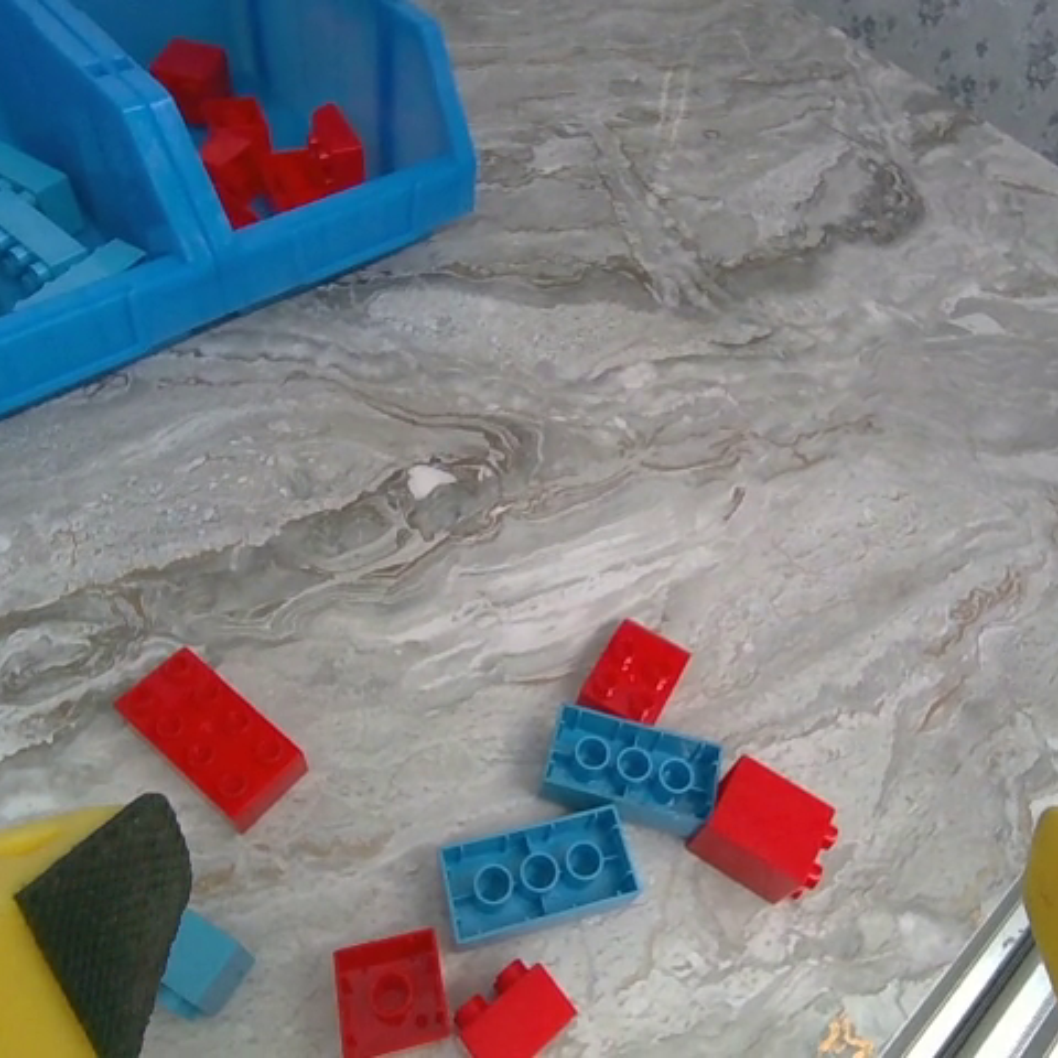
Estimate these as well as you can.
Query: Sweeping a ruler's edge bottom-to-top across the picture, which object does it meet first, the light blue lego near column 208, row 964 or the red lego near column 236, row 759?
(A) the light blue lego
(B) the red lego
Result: (A) the light blue lego
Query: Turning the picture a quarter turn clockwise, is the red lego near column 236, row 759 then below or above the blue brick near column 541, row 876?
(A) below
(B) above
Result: (B) above
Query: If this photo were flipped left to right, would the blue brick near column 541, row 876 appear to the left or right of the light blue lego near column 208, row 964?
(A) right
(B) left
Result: (B) left
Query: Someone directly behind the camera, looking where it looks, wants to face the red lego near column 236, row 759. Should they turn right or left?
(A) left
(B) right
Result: (A) left
